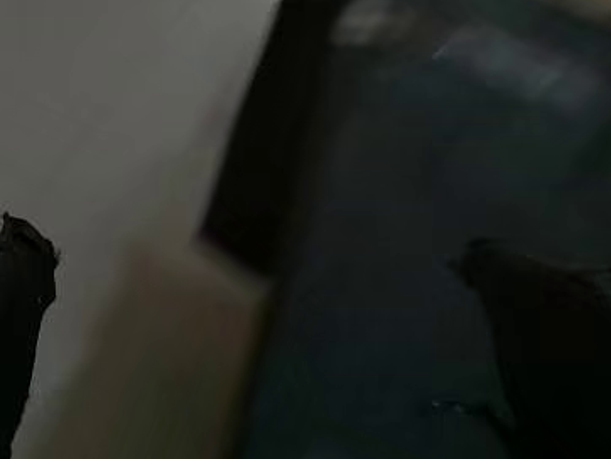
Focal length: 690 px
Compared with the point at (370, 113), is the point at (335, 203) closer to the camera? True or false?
true
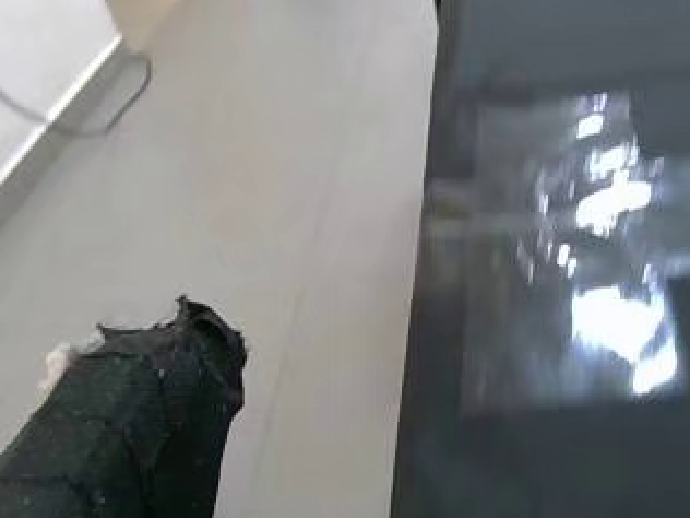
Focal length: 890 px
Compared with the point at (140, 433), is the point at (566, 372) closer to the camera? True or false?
false
